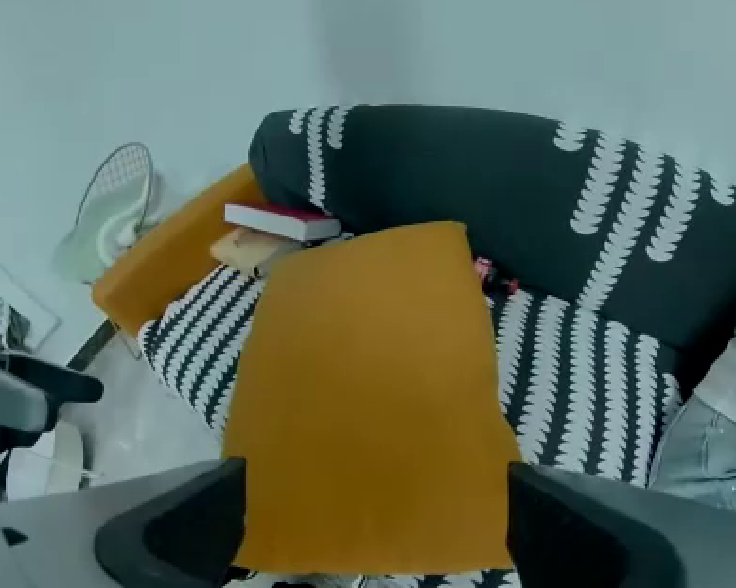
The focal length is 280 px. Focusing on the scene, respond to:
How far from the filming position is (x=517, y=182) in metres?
0.46

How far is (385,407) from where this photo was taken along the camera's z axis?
0.30 meters

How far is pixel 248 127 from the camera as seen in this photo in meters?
0.80

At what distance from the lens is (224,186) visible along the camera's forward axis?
744mm

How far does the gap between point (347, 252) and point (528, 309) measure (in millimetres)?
362

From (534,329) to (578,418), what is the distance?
175 millimetres

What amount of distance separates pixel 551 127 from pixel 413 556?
0.62 m

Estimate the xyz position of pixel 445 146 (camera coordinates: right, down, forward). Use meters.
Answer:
(0.144, -0.279, 0.504)

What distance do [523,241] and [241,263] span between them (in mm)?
624

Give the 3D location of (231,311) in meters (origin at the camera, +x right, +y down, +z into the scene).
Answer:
(-0.308, 0.035, 0.609)

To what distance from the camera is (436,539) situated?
0.20 m

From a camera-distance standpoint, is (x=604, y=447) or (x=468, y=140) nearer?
(x=604, y=447)

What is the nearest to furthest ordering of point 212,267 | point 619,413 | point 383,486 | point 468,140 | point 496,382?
point 383,486
point 496,382
point 619,413
point 468,140
point 212,267

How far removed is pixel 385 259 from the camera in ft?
1.51

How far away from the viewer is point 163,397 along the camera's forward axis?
38.22 inches

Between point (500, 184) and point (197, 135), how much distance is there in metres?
1.06

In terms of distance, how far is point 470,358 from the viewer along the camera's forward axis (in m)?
0.33

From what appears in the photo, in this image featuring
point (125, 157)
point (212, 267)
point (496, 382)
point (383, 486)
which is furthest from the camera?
point (125, 157)

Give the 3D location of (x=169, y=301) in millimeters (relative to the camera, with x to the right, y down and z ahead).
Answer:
(-533, 10, 677)

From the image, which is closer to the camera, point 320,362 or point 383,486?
point 383,486

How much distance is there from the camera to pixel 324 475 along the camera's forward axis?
0.26 m

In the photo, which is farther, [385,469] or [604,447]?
[604,447]

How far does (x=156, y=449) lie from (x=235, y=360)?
0.79 m
